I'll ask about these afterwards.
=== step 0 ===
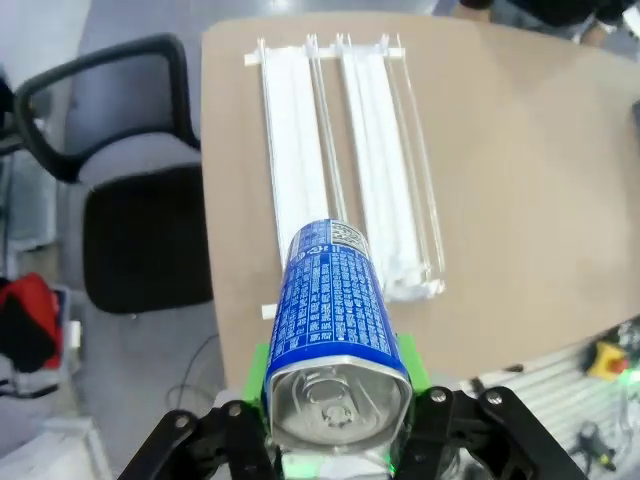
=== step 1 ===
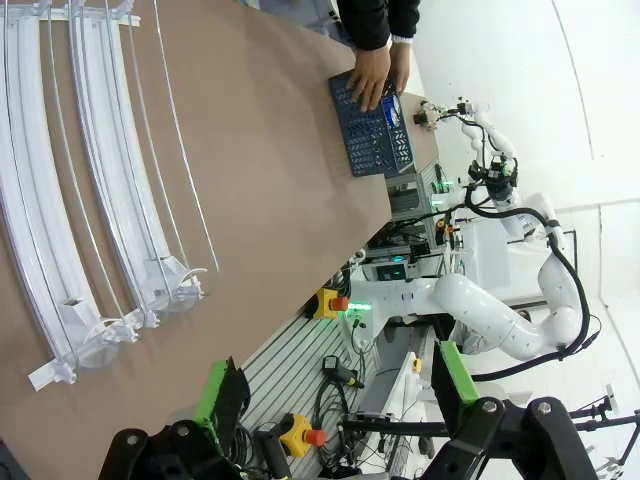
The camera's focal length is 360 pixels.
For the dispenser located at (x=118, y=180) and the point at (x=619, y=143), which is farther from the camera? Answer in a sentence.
Of the dispenser located at (x=118, y=180) and the point at (x=619, y=143), the more remote from the camera is the point at (x=619, y=143).
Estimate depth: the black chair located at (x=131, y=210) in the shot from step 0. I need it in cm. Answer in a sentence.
The black chair located at (x=131, y=210) in the shot from step 0 sits 93.4 cm from the camera.
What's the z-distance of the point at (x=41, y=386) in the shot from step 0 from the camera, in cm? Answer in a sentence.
The point at (x=41, y=386) in the shot from step 0 sits 111.1 cm from the camera.
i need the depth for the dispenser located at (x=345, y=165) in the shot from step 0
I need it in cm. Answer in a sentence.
The depth at the dispenser located at (x=345, y=165) in the shot from step 0 is 48.9 cm.
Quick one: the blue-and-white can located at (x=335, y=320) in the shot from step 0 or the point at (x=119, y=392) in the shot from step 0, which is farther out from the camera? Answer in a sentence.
Between the point at (x=119, y=392) in the shot from step 0 and the blue-and-white can located at (x=335, y=320) in the shot from step 0, the object deeper in the scene is the point at (x=119, y=392) in the shot from step 0.
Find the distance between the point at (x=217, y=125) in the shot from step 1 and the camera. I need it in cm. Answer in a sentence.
The point at (x=217, y=125) in the shot from step 1 has a depth from the camera of 51.2 cm.
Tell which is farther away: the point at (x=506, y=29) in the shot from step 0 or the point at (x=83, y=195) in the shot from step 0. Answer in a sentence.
Of the two, the point at (x=506, y=29) in the shot from step 0 and the point at (x=83, y=195) in the shot from step 0, the farther is the point at (x=83, y=195) in the shot from step 0.
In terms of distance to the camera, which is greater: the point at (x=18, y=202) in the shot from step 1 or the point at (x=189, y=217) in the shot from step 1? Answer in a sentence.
Comparing the point at (x=189, y=217) in the shot from step 1 and the point at (x=18, y=202) in the shot from step 1, the more distant object is the point at (x=189, y=217) in the shot from step 1.
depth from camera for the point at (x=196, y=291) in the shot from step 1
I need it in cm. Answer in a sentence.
The estimated depth of the point at (x=196, y=291) in the shot from step 1 from the camera is 40.4 cm.
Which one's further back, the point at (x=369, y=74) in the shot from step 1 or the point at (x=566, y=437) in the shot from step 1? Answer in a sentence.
Of the point at (x=369, y=74) in the shot from step 1 and the point at (x=566, y=437) in the shot from step 1, the camera is farther from the point at (x=369, y=74) in the shot from step 1.
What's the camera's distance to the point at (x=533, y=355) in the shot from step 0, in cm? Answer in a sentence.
The camera is separated from the point at (x=533, y=355) in the shot from step 0 by 49.8 cm.
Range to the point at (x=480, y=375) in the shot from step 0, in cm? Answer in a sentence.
Along the camera's viewing axis, the point at (x=480, y=375) in the shot from step 0 is 48.7 cm out.
